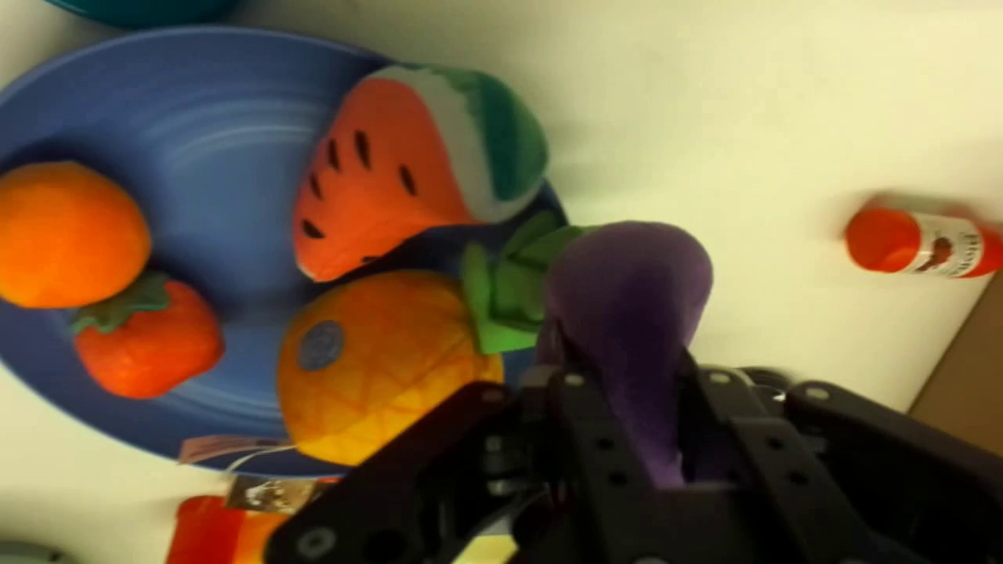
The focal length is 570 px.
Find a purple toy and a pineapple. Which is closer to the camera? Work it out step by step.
Purple toy: pixel (636, 293), depth ≈ 14.5 cm
Pineapple: pixel (376, 363), depth ≈ 22.4 cm
Comparison: 14.5 < 22.4
Answer: purple toy
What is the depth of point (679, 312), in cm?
14.6
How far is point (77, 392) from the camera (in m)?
0.283
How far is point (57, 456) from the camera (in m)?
0.341
